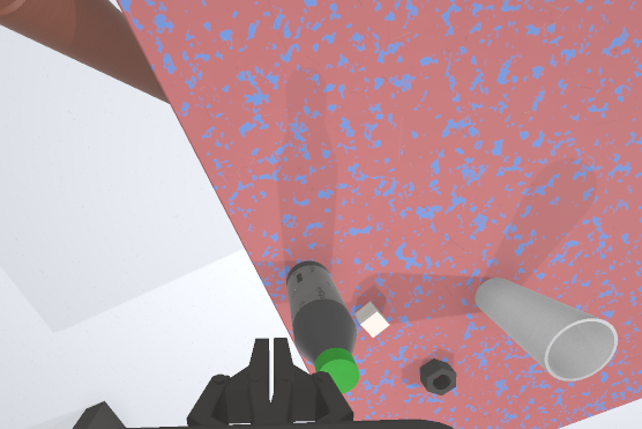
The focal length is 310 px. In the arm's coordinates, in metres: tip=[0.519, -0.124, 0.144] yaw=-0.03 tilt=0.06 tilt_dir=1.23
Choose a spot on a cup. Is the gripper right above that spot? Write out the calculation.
Cup: at (544, 324)
Spot straight below the gripper: (269, 240)
Offset right in the picture ≈ 0.257 m
Offset up in the picture ≈ -0.058 m
Picture right, in the arm's axes = (cos(yaw), sin(yaw)) = (cos(-0.03), sin(-0.03)) = (1.000, -0.030)
Picture up, in the arm's axes = (-sin(yaw), cos(yaw)) = (0.030, 1.000)
Move = offset right × picture right + offset up × picture up = 0.257 × (1.000, -0.030) + (-0.058) × (0.030, 1.000) = (0.255, -0.066) m
New position = tip + move = (0.519, -0.124) + (0.255, -0.066) = (0.774, -0.190) m
Length of the move = √(0.255² + (-0.066)²) = 0.263 m
Lined up (within 0.02 m)? 0.263 ≥ 0.02, so no
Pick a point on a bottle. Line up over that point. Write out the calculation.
Bottle: at (322, 323)
Spot straight below the gripper: (269, 240)
Offset right in the picture ≈ 0.041 m
Offset up in the picture ≈ -0.032 m
Picture right, in the arm's axes = (cos(yaw), sin(yaw)) = (cos(-0.03), sin(-0.03)) = (1.000, -0.030)
Picture up, in the arm's axes = (-sin(yaw), cos(yaw)) = (0.030, 1.000)
Move = offset right × picture right + offset up × picture up = 0.041 × (1.000, -0.030) + (-0.032) × (0.030, 1.000) = (0.040, -0.033) m
New position = tip + move = (0.519, -0.124) + (0.040, -0.033) = (0.559, -0.157) m
Length of the move = √(0.040² + (-0.033)²) = 0.052 m
Lined up before moving (within 0.02 m)? 0.052 ≥ 0.02, so no
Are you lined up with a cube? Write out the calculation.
Cube: at (372, 319)
Spot straight below the gripper: (269, 240)
Offset right in the picture ≈ 0.120 m
Offset up in the picture ≈ -0.092 m
Picture right, in the arm's axes = (cos(yaw), sin(yaw)) = (cos(-0.03), sin(-0.03)) = (1.000, -0.030)
Picture up, in the arm's axes = (-sin(yaw), cos(yaw)) = (0.030, 1.000)
Move = offset right × picture right + offset up × picture up = 0.120 × (1.000, -0.030) + (-0.092) × (0.030, 1.000) = (0.117, -0.096) m
New position = tip + move = (0.519, -0.124) + (0.117, -0.096) = (0.636, -0.220) m
Length of the move = √(0.117² + (-0.096)²) = 0.151 m
Lined up (within 0.02 m)? 0.151 ≥ 0.02, so no
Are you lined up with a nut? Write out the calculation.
Nut: at (440, 382)
Spot straight below the gripper: (269, 240)
Offset right in the picture ≈ 0.228 m
Offset up in the picture ≈ -0.202 m
Picture right, in the arm's axes = (cos(yaw), sin(yaw)) = (cos(-0.03), sin(-0.03)) = (1.000, -0.030)
Picture up, in the arm's axes = (-sin(yaw), cos(yaw)) = (0.030, 1.000)
Move = offset right × picture right + offset up × picture up = 0.228 × (1.000, -0.030) + (-0.202) × (0.030, 1.000) = (0.222, -0.209) m
New position = tip + move = (0.519, -0.124) + (0.222, -0.209) = (0.741, -0.333) m
Length of the move = √(0.222² + (-0.209)²) = 0.305 m
Lined up (within 0.02 m)? 0.305 ≥ 0.02, so no
